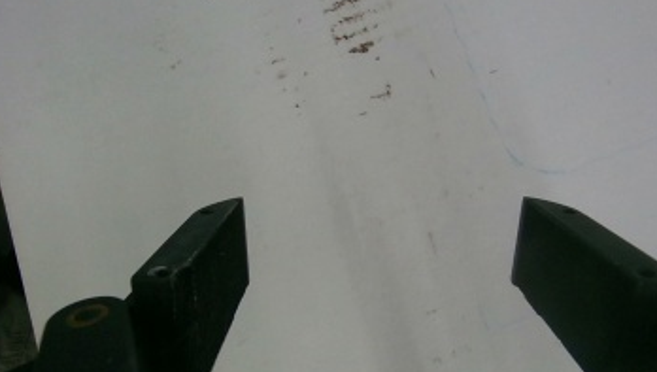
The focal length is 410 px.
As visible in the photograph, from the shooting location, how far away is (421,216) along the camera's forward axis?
24.4cm

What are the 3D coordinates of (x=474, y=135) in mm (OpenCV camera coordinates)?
(91, -31, 252)

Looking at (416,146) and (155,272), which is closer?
(155,272)

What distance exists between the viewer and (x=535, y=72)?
258 mm

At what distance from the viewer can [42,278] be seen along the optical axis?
0.245 meters

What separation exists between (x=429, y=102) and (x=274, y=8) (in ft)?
0.384

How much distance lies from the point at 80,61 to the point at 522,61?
0.923 ft

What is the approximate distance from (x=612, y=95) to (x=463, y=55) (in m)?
0.098

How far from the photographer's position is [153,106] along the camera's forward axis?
0.261 m

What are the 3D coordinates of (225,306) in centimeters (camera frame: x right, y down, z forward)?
(-2.2, 2.6, 8.9)

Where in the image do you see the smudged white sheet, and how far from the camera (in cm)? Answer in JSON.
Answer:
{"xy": [378, 210], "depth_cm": 24.6}

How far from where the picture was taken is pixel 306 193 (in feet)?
0.816

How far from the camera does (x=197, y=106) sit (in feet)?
0.855

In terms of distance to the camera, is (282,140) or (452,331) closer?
(452,331)

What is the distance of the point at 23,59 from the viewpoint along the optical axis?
270mm

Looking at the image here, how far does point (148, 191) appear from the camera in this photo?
25.2 centimetres

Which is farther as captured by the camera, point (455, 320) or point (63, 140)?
point (63, 140)

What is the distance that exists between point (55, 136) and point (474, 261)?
267mm
